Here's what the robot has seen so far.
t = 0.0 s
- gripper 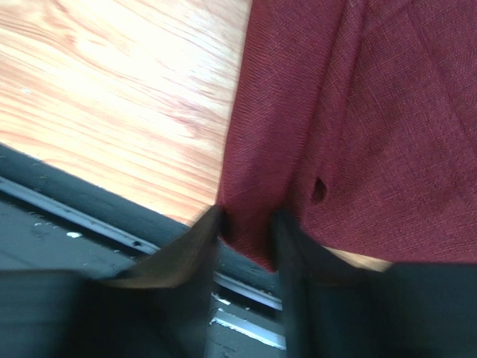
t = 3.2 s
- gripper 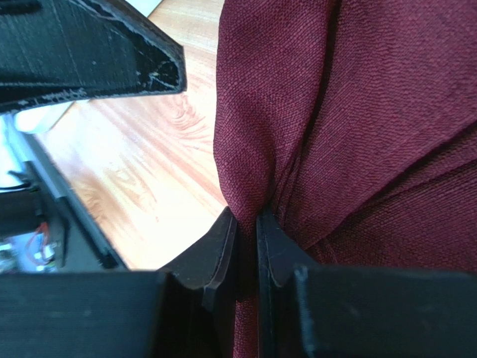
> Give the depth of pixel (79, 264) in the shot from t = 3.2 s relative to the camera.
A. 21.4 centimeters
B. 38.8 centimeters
B
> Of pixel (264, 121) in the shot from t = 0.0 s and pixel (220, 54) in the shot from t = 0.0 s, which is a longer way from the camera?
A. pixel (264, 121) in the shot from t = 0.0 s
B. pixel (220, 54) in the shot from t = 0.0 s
B
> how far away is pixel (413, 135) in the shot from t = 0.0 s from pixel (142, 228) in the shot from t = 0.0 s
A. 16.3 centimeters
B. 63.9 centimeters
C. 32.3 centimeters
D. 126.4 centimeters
A
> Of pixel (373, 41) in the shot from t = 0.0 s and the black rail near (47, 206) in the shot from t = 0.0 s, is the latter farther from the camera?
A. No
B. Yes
B
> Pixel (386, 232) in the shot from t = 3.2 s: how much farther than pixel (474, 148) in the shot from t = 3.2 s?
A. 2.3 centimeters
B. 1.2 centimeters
A
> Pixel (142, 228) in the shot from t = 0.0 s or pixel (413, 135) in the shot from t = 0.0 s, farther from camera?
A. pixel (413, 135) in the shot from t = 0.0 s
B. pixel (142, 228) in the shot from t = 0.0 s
B
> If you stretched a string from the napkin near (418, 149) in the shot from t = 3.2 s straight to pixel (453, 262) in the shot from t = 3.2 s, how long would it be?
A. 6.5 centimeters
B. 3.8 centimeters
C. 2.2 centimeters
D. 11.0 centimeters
B
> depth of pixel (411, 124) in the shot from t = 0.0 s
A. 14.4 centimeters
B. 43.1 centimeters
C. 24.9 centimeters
A
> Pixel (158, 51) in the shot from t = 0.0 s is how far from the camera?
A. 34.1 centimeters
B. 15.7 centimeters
B
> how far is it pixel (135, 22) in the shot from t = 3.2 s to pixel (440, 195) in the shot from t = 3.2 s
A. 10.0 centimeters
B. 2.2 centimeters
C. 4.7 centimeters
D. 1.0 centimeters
A
